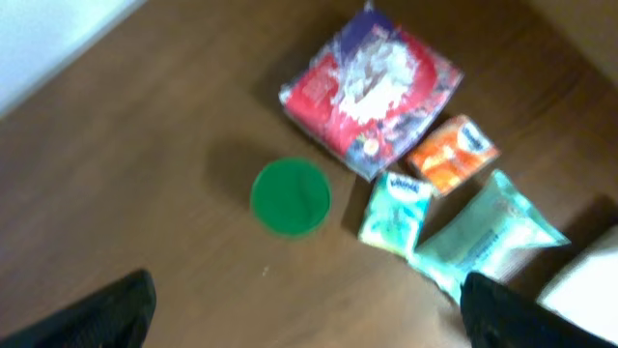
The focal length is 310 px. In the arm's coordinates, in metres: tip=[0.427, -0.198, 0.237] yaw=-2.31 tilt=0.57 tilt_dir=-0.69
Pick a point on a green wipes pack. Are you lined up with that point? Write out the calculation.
Green wipes pack: at (498, 225)
Going straight down, the gripper lands at: (314, 237)
Offset right in the picture ~ 0.170 m
Offset up in the picture ~ 0.014 m
Picture right, in the arm's axes = (cos(yaw), sin(yaw)) = (cos(-2.31), sin(-2.31)) = (-0.674, -0.739)
Picture up, in the arm's axes = (-sin(yaw), cos(yaw)) = (0.739, -0.674)
Move = offset right * picture right + offset up * picture up = 0.170 * (-0.674, -0.739) + 0.014 * (0.739, -0.674) = (-0.104, -0.135) m
Goal = tip + move = (0.427, -0.198) + (-0.104, -0.135) = (0.323, -0.333) m
Length of the move = sqrt((-0.104)**2 + (-0.135)**2) = 0.170 m
Lined up (within 0.02 m)? 0.170 >= 0.02, so no
